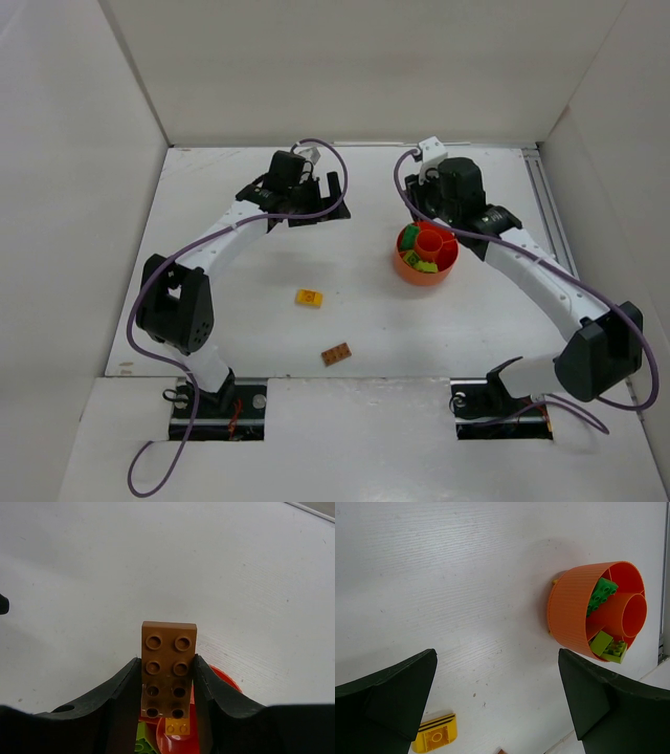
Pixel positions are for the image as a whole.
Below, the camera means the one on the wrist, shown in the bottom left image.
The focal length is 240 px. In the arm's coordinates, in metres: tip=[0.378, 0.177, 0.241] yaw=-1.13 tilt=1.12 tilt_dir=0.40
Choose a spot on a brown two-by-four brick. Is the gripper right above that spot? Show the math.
Brown two-by-four brick: at (170, 638)
Going straight down, the gripper lands at: (168, 661)
Offset right in the image ≈ 0.001 m
Offset up in the image ≈ 0.012 m
Image right, in the arm's axes = (cos(yaw), sin(yaw)) = (cos(-1.13), sin(-1.13)) = (0.427, -0.904)
Image up, in the arm's axes = (-sin(yaw), cos(yaw)) = (0.904, 0.427)
Move = offset right × image right + offset up × image up = 0.001 × (0.427, -0.904) + 0.012 × (0.904, 0.427) = (0.011, 0.004) m
Goal = tip + move = (0.378, 0.177) + (0.011, 0.004) = (0.389, 0.181) m
Distance to move = √(0.011² + 0.004²) = 0.012 m
Lined up (within 0.02 m)? 0.012 < 0.02, so yes
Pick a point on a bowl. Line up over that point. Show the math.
Bowl: at (184, 751)
Going straight down, the gripper lands at: (168, 661)
Offset right in the image ≈ 0.021 m
Offset up in the image ≈ -0.078 m
Image right, in the arm's axes = (cos(yaw), sin(yaw)) = (cos(-1.13), sin(-1.13)) = (0.427, -0.904)
Image up, in the arm's axes = (-sin(yaw), cos(yaw)) = (0.904, 0.427)
Move = offset right × image right + offset up × image up = 0.021 × (0.427, -0.904) + (-0.078) × (0.904, 0.427) = (-0.062, -0.052) m
Goal = tip + move = (0.378, 0.177) + (-0.062, -0.052) = (0.316, 0.125) m
Distance to move = √((-0.062)² + (-0.052)²) = 0.081 m
Already lined up (within 0.02 m)? 0.081 ≥ 0.02, so no
